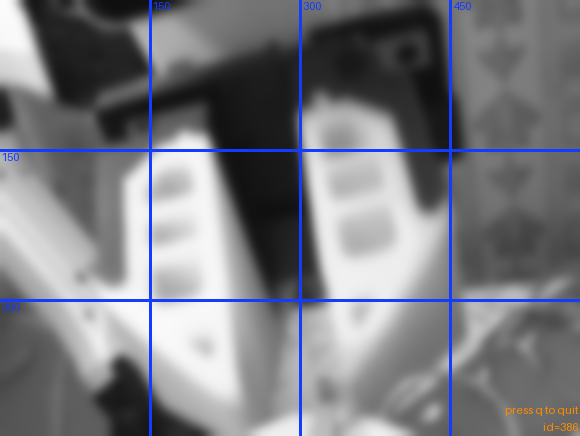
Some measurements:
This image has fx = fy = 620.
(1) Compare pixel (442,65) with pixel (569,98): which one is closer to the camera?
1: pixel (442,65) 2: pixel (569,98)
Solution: 1: pixel (442,65)
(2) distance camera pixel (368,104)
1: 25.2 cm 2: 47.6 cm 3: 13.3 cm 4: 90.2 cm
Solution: 3: 13.3 cm
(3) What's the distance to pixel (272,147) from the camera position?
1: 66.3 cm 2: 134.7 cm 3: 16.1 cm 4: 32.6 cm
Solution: 3: 16.1 cm
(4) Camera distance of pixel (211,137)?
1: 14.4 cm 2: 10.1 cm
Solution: 1: 14.4 cm
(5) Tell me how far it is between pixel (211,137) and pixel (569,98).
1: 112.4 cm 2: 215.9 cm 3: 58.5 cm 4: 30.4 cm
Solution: 3: 58.5 cm
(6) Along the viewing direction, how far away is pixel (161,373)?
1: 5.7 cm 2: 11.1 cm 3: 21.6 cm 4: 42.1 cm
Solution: 2: 11.1 cm
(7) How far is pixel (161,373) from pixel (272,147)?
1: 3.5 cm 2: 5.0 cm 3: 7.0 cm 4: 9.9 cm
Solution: 3: 7.0 cm
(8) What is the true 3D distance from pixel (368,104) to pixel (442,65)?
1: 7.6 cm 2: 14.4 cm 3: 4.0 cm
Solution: 3: 4.0 cm
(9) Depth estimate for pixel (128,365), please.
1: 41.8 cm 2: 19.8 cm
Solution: 1: 41.8 cm
